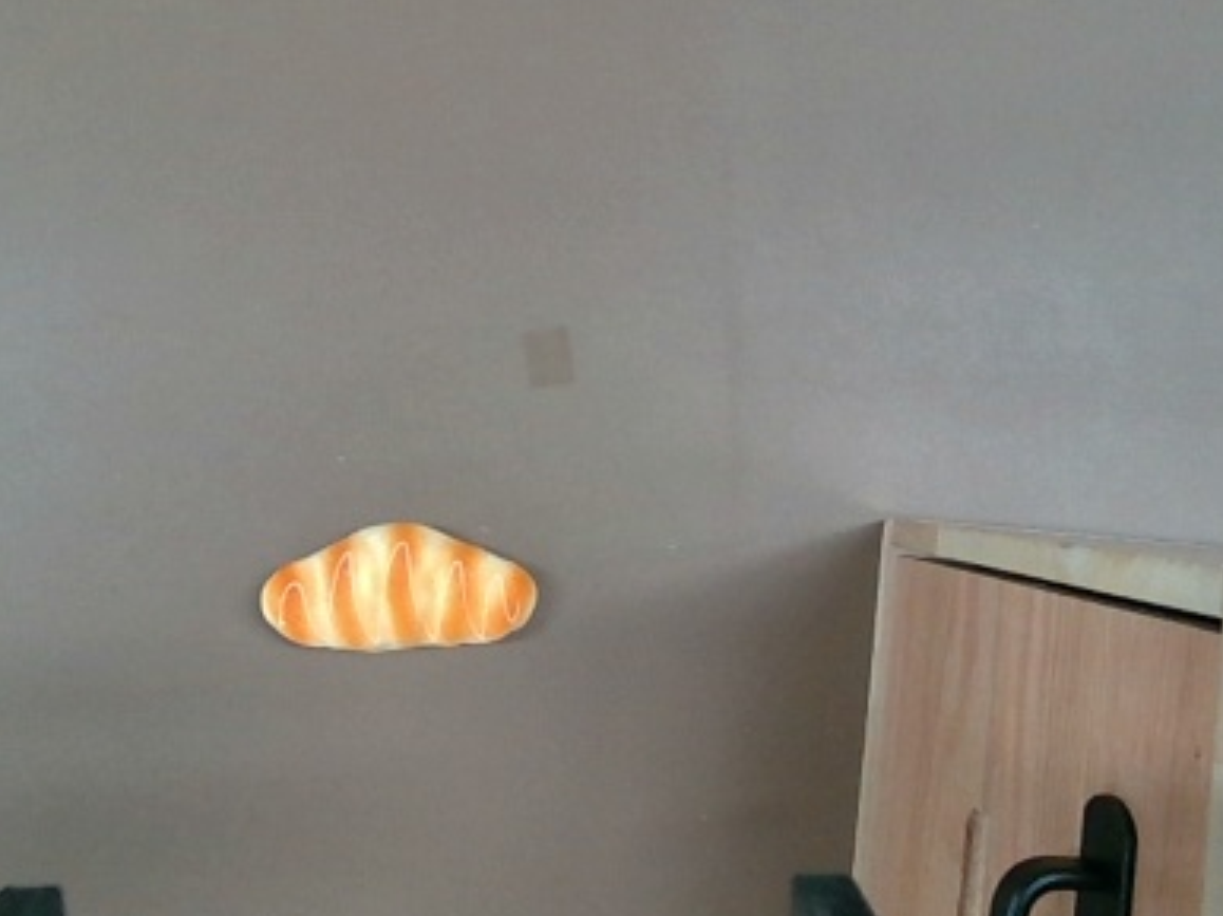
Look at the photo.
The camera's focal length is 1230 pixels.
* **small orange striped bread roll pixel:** (x=394, y=591)
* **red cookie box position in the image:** Not in this picture
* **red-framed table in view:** No
